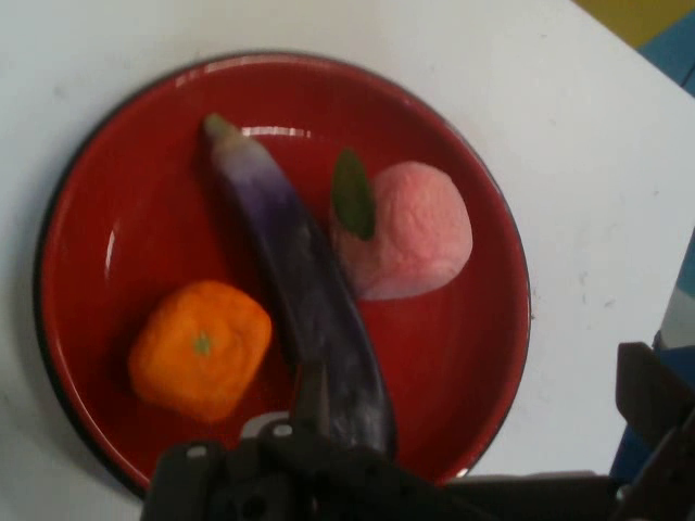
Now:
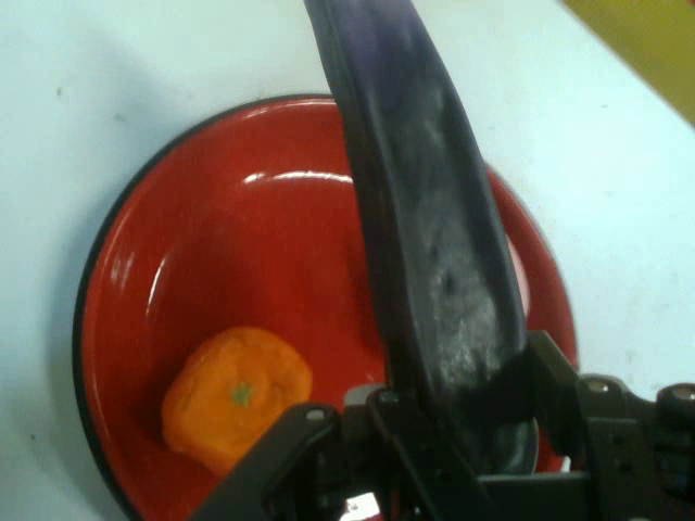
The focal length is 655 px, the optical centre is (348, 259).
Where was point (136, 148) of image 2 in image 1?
[79, 117]
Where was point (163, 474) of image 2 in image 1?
[138, 426]
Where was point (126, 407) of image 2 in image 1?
[95, 367]
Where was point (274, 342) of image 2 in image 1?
[229, 293]
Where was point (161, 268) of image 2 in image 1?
[116, 233]
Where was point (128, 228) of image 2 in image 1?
[77, 196]
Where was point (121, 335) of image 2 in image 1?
[82, 300]
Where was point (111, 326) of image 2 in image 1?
[71, 291]
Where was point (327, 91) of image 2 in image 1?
[266, 45]
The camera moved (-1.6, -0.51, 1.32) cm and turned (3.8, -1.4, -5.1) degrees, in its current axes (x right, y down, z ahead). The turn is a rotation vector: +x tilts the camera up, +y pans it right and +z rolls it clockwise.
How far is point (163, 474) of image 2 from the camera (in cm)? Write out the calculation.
In image 1: (138, 426)
Lens distortion: small
Without the rotation = (138, 426) rotated by (-3.8, 1.4, 5.1) degrees = (136, 453)
Parallax in x = 136 - 163 = -27 px
Pixels from centre = 136 - 348 = -212 px
Depth = (focal length * move right - pixels from centre * move ahead) / parallax = (655 * (-1.6) - (-212) * 1.32) / (-27) = (-1048 - (-279.84)) / (-27) = -768.16 / (-27) = 28.5 cm
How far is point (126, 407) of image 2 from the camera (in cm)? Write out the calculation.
In image 1: (95, 367)
Lens distortion: small
Without the rotation = (95, 367) rotated by (-3.8, 1.4, 5.1) degrees = (100, 388)
Parallax in x = 100 - 126 = -26 px
Pixels from centre = 100 - 348 = -248 px
Depth = (focal length * move right - pixels from centre * move ahead) / parallax = (655 * (-1.6) - (-248) * 1.32) / (-26) = (-1048 - (-327.36)) / (-26) = -720.64 / (-26) = 27.7 cm
